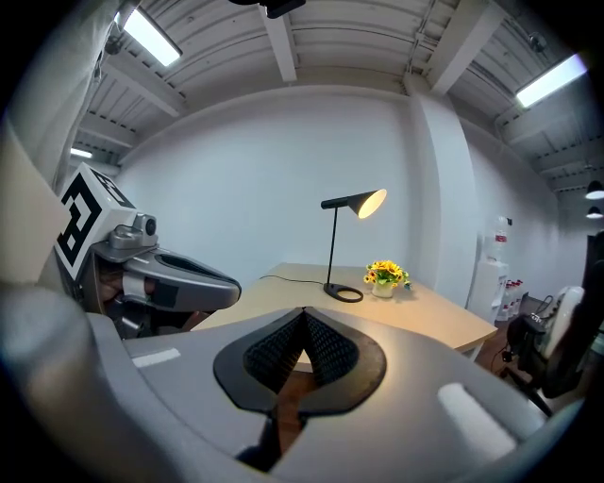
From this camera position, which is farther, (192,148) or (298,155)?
(192,148)

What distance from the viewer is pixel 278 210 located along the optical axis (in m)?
1.241

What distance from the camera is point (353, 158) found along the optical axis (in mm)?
1137

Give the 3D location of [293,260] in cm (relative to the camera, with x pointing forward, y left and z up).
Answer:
(125.0, 9.4, -19.3)

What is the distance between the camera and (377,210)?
1.141 metres

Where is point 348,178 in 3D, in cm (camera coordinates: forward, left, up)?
(115.5, -39.2, 52.5)

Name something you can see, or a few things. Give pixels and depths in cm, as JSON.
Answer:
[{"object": "lamp", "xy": [354, 203], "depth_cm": 54.7}]

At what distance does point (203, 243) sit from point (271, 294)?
4.007ft

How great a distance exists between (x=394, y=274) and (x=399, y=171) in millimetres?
1067

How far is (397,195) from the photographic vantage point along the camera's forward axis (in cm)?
110.9

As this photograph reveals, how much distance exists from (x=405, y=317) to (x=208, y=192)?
183.1cm

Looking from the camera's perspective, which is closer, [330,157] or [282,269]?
[282,269]

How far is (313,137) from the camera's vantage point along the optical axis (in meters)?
1.166

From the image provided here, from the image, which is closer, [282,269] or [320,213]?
[282,269]

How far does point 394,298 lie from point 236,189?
149.7 cm

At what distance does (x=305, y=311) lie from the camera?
102mm

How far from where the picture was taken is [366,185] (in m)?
1.140

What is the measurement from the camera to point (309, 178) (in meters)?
1.195
